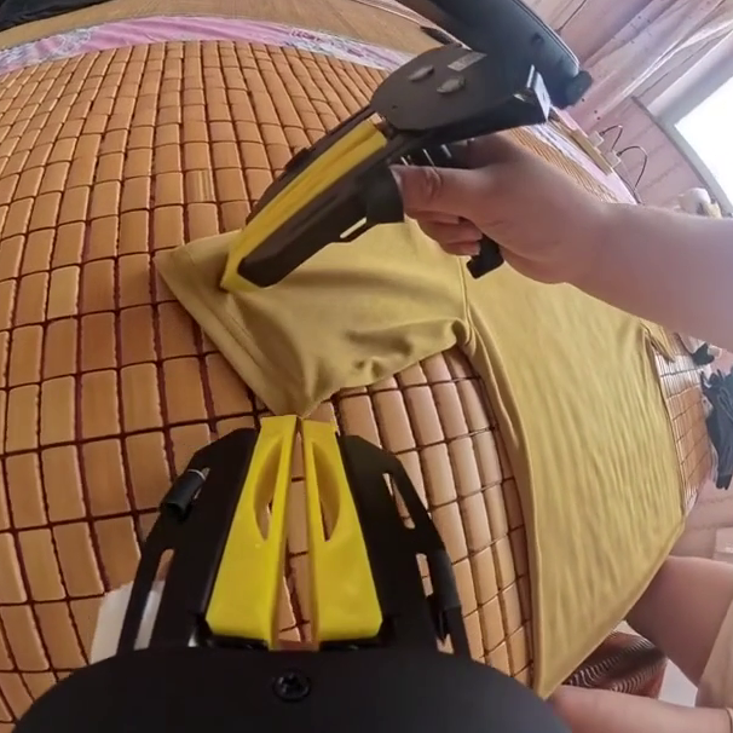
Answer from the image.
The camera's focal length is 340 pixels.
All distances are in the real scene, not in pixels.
Operator: Tell me the distance between the spot at (116, 416) and the spot at (410, 682).
Robot: 17.0 centimetres
Operator: Let me check the distance from the spot at (310, 267) to the spot at (165, 362).
Robot: 11.1 centimetres
Operator: How far away does the spot at (310, 267) sit from the point where this was shot?
Robot: 22.2 centimetres
Operator: Depth estimate for the spot at (519, 616), please.
Robot: 20.6 centimetres
